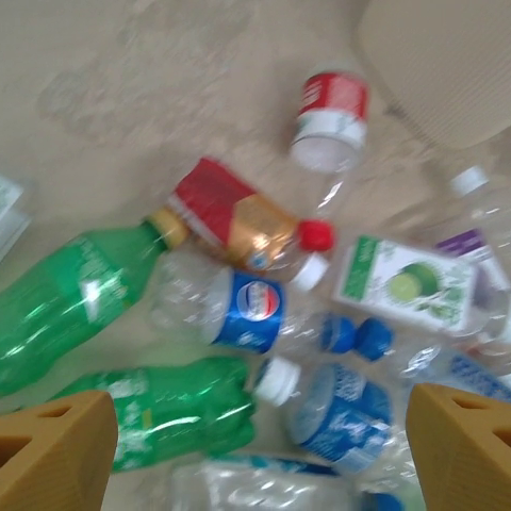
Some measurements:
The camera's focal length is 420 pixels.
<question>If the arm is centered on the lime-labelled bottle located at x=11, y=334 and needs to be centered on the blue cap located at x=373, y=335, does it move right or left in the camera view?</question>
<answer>right</answer>
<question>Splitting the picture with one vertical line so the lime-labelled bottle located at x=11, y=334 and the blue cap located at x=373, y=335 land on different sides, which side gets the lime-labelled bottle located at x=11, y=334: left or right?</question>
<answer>left</answer>
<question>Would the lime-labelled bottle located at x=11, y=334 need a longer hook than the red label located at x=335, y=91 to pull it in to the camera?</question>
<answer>no</answer>
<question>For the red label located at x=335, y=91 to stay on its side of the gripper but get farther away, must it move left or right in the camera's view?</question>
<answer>right</answer>
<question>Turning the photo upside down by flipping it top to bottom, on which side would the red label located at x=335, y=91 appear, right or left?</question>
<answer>right</answer>
